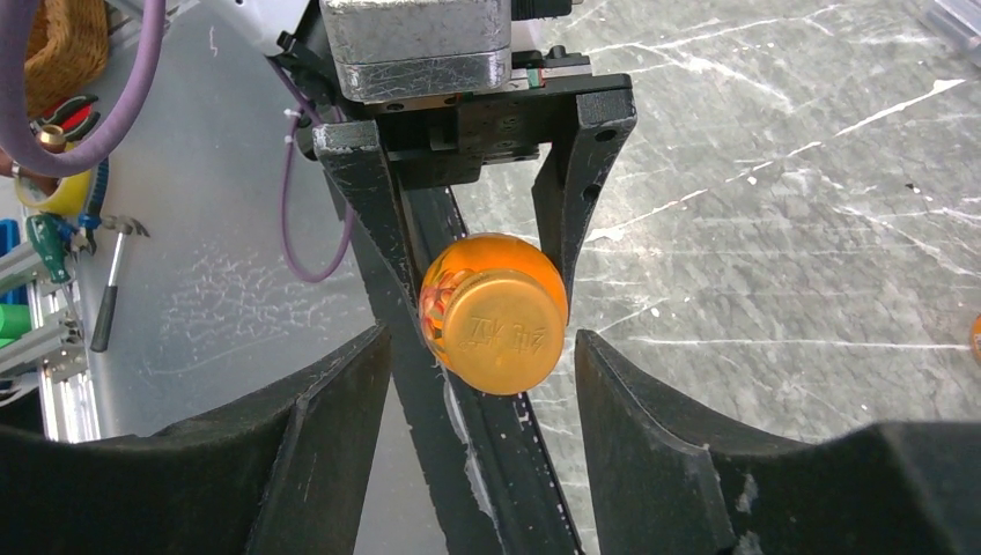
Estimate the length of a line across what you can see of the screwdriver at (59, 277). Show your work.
Physical size: about 14.0 cm
Edges: (37, 215), (75, 320)
Size in pixels = sqrt((75 - 37)^2 + (320 - 215)^2) = 112 px
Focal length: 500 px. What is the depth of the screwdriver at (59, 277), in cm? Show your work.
Distance = focal length * physical size / size in pixels = 500 * 14.0 / 112 = 62.5 cm
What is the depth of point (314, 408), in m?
0.089
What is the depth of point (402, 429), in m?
0.486
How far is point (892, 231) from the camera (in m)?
0.402
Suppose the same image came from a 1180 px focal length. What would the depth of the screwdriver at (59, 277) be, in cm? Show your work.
Distance = focal length * physical size / size in pixels = 1180 * 14.0 / 112 = 147.5 cm
